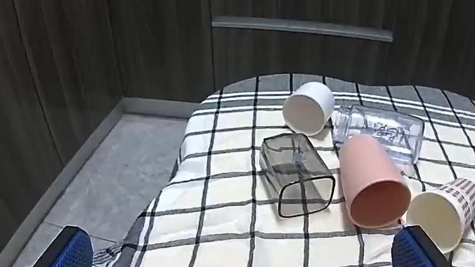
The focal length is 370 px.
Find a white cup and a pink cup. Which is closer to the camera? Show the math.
White cup: pixel (306, 110), depth ≈ 52.5 cm
Pink cup: pixel (372, 174), depth ≈ 37.6 cm
Comparison: 37.6 < 52.5
Answer: pink cup
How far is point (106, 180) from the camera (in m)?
1.178
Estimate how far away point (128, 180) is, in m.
1.177
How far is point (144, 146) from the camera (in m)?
1.324
